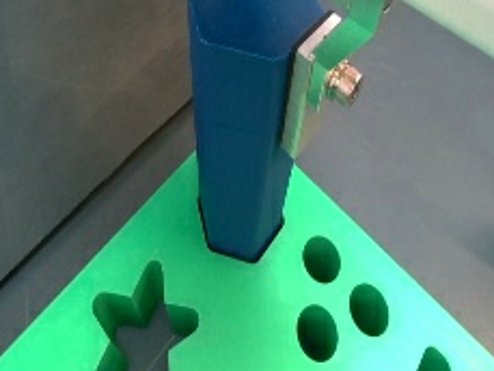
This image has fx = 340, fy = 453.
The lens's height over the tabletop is 23.0 cm.
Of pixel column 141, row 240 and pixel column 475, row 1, pixel column 475, row 1 is higher.
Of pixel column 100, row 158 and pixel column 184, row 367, pixel column 100, row 158 is lower.
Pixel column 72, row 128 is 4.5 cm above the tabletop.
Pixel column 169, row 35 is 5.6 cm above the tabletop.
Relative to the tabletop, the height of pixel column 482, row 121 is 0.0 cm.
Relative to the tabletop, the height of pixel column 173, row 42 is 5.1 cm.
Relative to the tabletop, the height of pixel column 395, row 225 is 0.0 cm.
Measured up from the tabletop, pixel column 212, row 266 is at 5.1 cm.
